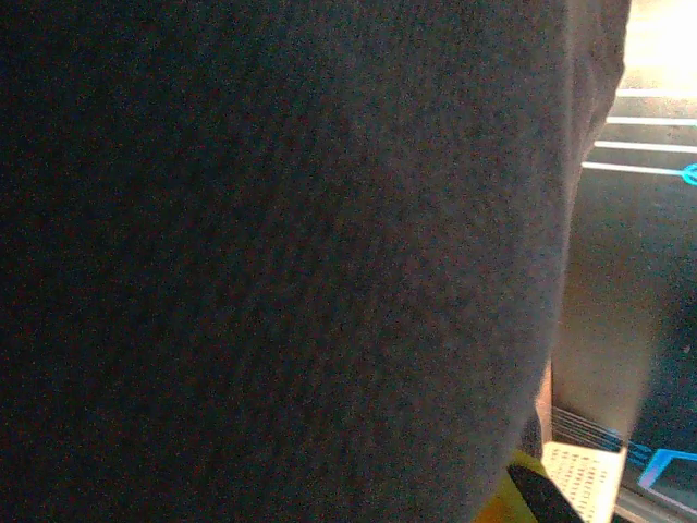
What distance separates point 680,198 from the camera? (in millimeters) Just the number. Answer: 268
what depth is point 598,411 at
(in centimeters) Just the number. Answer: 58.0
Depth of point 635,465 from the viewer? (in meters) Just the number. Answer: 0.664
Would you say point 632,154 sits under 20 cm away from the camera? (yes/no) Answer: no
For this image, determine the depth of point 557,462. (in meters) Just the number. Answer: 0.671
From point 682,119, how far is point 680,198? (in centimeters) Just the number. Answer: 6.1
